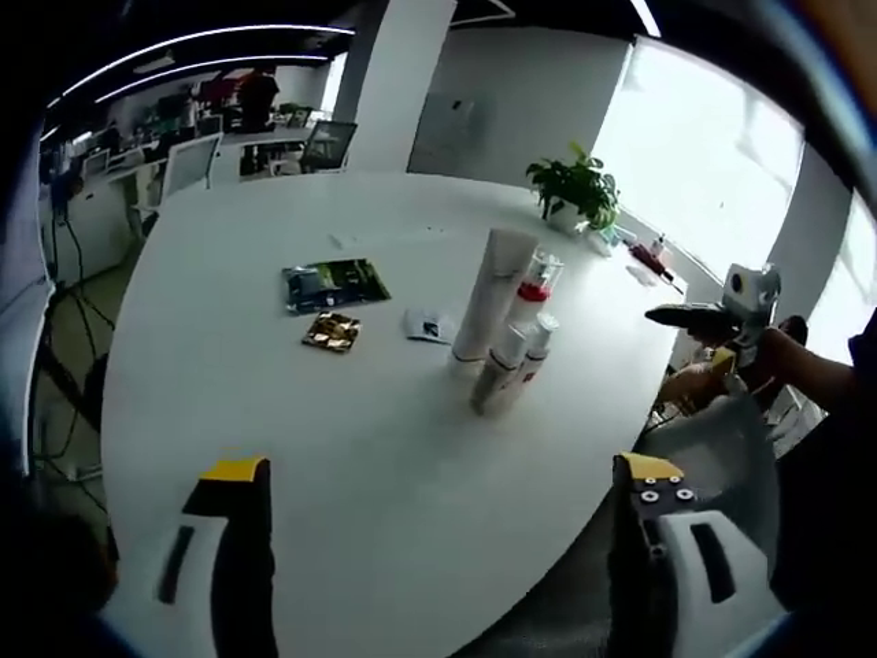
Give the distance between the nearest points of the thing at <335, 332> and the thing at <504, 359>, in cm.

15.0cm

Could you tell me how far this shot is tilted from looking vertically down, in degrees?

50 deg

